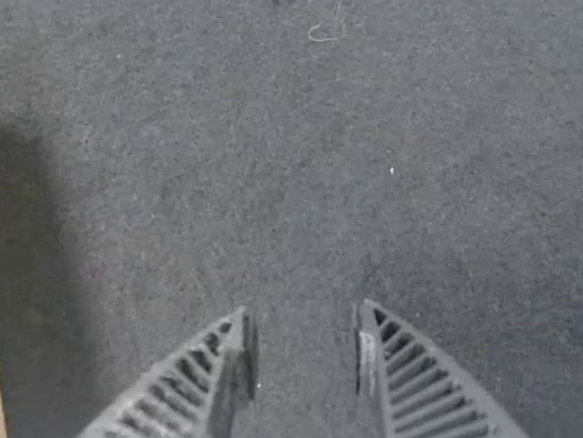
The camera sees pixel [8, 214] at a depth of 227 millimetres.
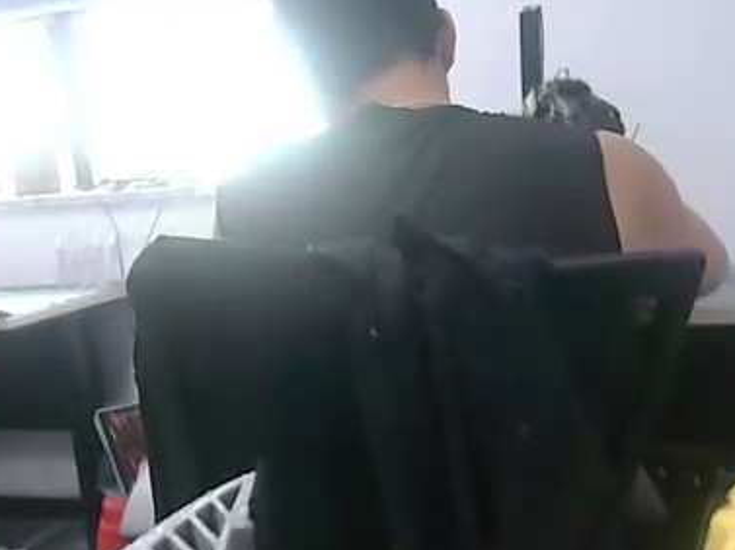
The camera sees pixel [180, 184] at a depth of 2199 millimetres.
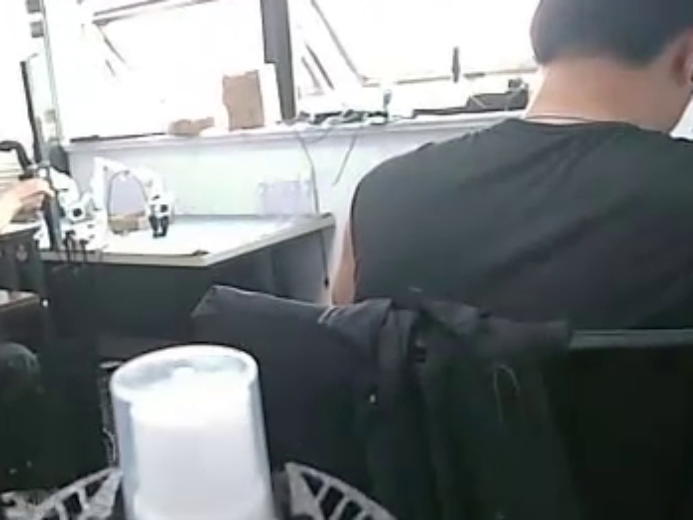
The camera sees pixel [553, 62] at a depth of 841 millimetres.
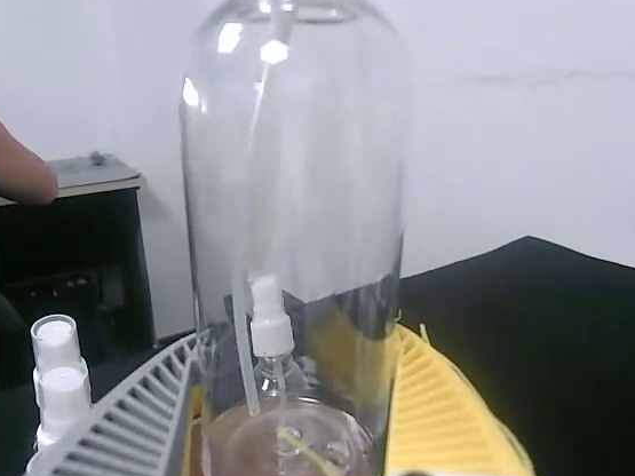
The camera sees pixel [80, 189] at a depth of 1331 millimetres.
